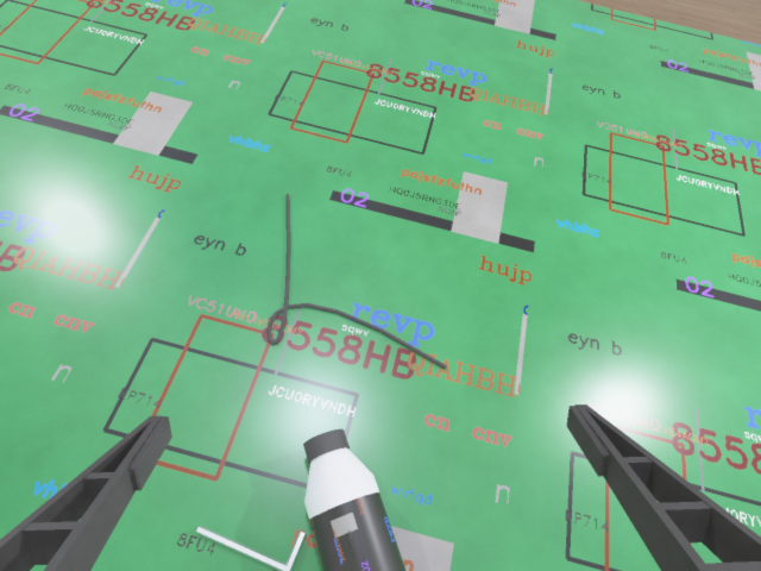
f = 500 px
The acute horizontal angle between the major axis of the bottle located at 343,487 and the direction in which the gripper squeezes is 71 deg.
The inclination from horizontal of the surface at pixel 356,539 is 2 deg.
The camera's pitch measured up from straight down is 30 deg.
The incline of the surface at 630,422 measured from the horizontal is 0 deg.
